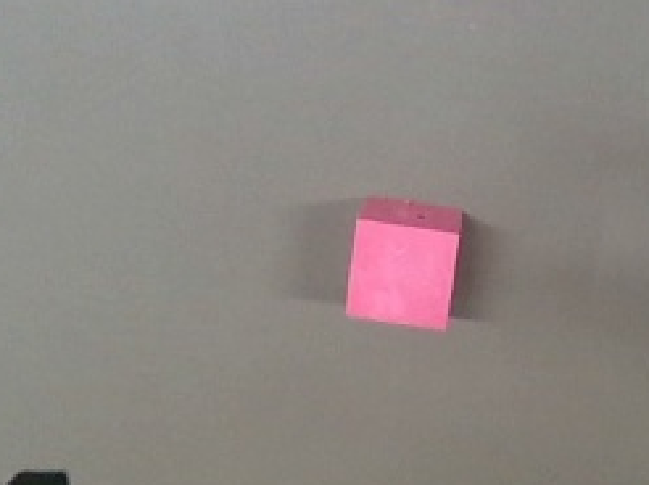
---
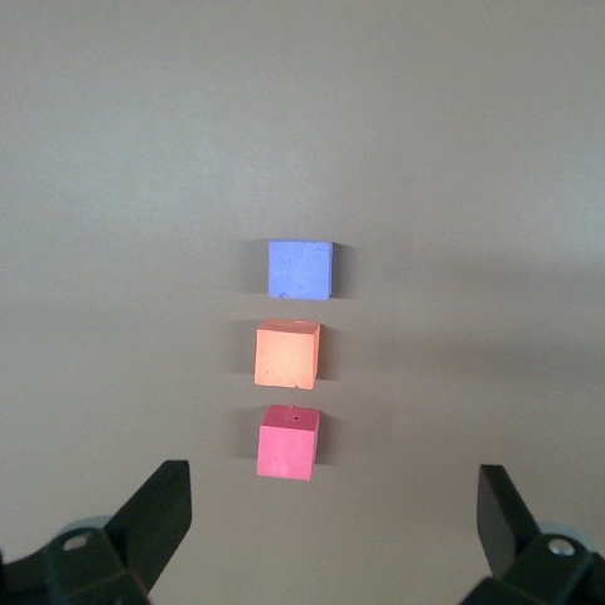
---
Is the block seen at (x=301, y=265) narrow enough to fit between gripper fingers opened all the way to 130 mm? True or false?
true
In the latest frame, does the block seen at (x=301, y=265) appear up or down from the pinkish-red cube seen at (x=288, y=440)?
up
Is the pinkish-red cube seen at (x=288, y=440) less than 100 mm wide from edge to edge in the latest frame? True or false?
true
